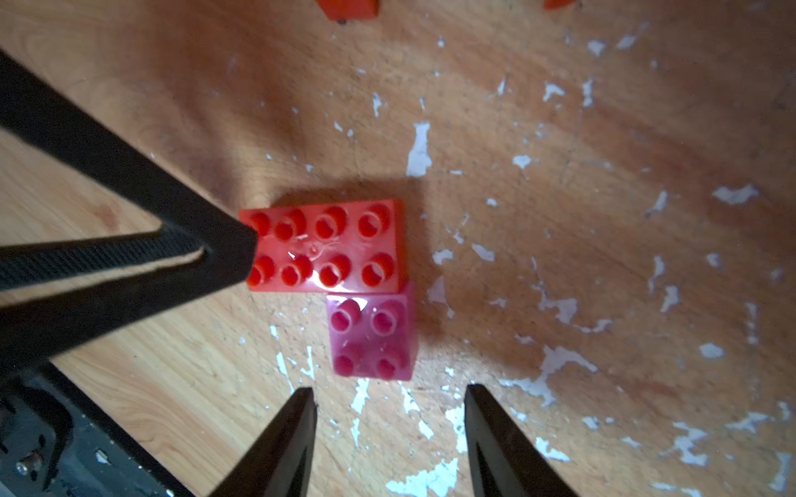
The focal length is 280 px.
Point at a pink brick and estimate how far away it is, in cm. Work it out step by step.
Location: (373, 340)
Endpoints: (369, 295), (377, 378)
Size in pixels = √((377 − 369)² + (378 − 295)²) = 83 px
Physical size ≈ 2.9 cm
Distance from the camera = focal length × physical size ÷ size in pixels = 280 × 2.9 ÷ 83 = 9.8 cm
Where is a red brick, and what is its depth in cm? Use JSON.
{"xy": [327, 247], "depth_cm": 10.4}
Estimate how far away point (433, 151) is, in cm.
11.0
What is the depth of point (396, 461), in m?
0.134
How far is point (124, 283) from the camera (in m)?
0.065
